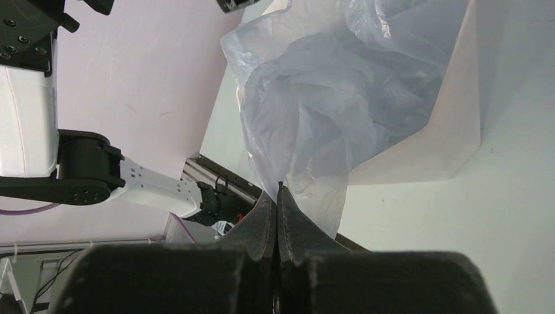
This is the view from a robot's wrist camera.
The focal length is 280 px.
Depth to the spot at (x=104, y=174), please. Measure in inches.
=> 15.7
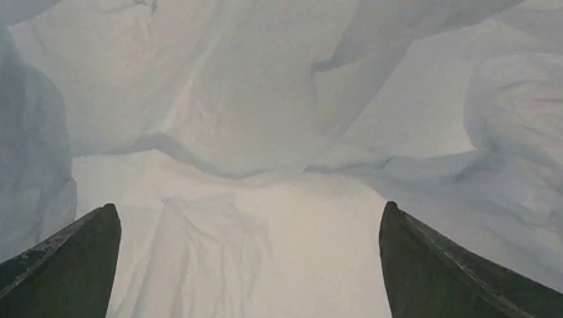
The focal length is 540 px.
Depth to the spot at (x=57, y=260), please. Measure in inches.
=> 4.0
